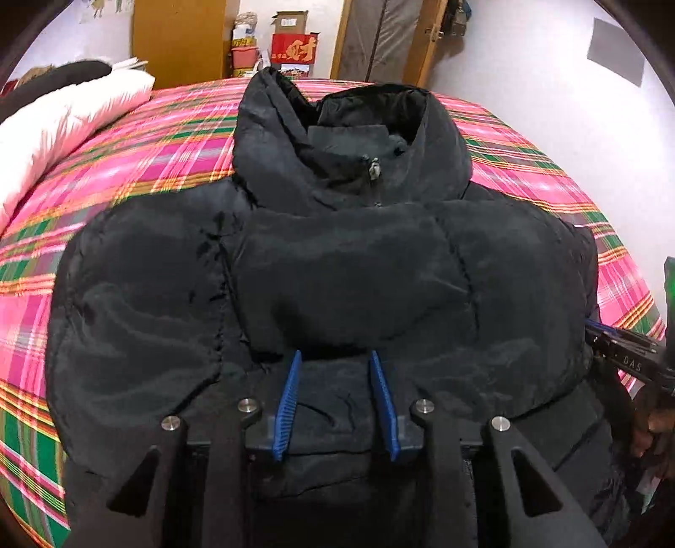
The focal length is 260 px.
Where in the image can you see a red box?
(294,49)

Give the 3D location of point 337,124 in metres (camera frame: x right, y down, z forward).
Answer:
(0.006, -0.227, 0.308)

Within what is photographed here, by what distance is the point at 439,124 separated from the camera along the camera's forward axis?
229 millimetres

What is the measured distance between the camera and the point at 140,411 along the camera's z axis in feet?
0.274

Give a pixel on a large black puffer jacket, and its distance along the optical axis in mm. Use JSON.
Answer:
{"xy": [337, 269], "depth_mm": 123}

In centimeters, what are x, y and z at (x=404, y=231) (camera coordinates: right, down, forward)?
(3.7, -3.0, 13.0)

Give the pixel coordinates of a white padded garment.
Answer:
(63, 125)

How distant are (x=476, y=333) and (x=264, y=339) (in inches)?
4.33

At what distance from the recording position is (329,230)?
13.4 centimetres

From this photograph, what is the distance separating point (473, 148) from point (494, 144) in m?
0.118

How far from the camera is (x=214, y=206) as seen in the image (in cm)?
17.2

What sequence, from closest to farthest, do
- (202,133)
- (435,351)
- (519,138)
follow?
(435,351), (202,133), (519,138)

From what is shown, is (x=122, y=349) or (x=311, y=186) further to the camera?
(x=311, y=186)

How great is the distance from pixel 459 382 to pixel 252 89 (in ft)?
1.172

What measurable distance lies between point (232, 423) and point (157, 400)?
0.055 meters

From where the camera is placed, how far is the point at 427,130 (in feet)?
0.755

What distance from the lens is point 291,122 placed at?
226 mm

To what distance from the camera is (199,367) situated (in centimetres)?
9.9

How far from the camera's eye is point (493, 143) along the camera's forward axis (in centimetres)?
50.7

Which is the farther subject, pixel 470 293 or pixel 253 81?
pixel 253 81
